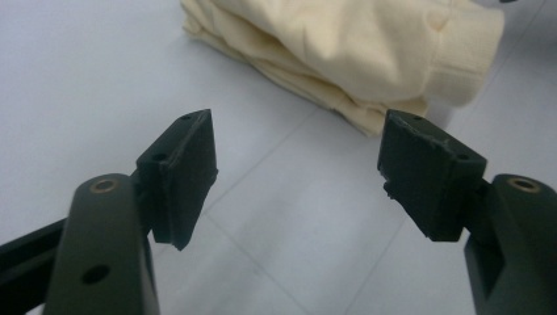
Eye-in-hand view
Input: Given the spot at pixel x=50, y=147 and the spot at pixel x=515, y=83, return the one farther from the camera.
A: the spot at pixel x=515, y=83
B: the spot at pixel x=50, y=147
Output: A
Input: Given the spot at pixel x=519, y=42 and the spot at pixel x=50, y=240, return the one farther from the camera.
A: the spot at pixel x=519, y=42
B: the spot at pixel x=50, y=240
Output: A
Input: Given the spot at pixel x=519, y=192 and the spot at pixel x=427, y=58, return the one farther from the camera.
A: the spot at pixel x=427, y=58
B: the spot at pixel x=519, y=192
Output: A
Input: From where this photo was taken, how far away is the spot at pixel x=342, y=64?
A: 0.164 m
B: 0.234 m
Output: A
